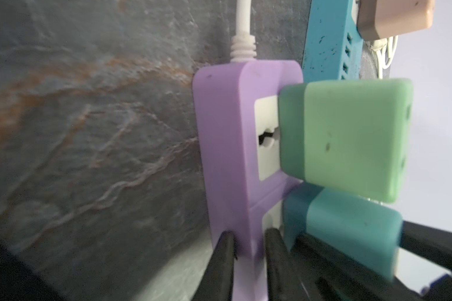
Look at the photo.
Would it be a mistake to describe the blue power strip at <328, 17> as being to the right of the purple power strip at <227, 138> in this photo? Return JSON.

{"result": "no"}

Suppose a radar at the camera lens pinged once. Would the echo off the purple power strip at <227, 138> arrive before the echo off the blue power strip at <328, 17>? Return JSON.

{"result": "yes"}

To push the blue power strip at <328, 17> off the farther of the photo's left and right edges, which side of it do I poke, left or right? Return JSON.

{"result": "right"}

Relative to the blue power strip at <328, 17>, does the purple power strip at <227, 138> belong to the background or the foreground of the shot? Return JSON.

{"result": "the foreground"}

